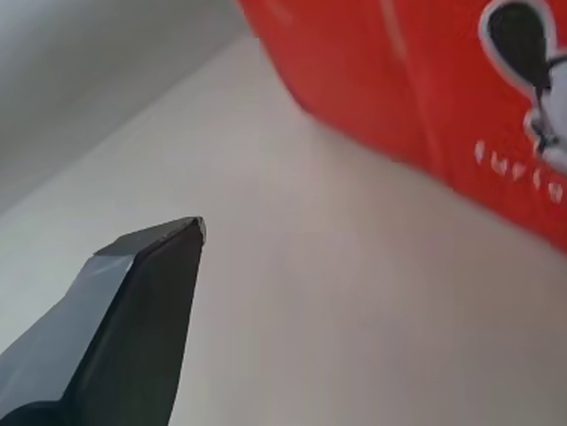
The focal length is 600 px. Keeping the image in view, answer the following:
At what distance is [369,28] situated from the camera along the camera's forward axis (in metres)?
0.121

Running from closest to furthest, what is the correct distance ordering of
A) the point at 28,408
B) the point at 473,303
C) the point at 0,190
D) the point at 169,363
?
the point at 28,408 < the point at 169,363 < the point at 473,303 < the point at 0,190

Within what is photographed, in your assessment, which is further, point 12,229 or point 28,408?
point 12,229

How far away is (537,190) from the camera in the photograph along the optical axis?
116mm

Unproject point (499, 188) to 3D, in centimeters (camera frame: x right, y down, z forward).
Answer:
(4.7, -0.5, 12.6)

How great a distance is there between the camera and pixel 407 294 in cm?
13.2

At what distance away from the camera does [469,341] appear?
4.69 inches

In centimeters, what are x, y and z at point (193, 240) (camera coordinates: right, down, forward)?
(-1.4, 0.4, 9.8)

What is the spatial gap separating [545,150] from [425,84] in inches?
1.12

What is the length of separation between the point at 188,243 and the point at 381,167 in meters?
0.074

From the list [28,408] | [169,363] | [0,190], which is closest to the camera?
[28,408]

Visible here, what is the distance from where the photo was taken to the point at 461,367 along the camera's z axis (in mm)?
116

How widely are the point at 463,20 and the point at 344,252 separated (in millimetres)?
65

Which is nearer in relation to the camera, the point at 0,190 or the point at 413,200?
the point at 413,200

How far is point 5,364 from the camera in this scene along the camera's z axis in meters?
0.067

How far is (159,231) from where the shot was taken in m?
0.091

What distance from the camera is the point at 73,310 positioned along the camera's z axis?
0.072 metres

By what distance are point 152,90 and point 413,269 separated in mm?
114

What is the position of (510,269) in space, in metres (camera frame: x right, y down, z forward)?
(0.050, 0.012, 0.126)

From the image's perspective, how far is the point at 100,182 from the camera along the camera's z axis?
188 mm

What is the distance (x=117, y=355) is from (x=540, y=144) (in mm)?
80

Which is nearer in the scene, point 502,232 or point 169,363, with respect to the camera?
point 169,363

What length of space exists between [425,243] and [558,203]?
0.033 m
